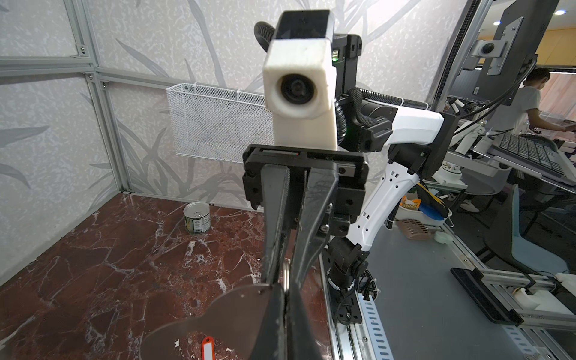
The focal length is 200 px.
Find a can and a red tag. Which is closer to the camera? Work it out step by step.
Can: at (196, 210), depth ≈ 61.7 cm
Red tag: at (208, 345), depth ≈ 39.4 cm
Depths: 39.4 < 61.7
Answer: red tag
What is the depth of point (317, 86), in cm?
10.0
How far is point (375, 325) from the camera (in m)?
0.474
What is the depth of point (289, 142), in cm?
16.8
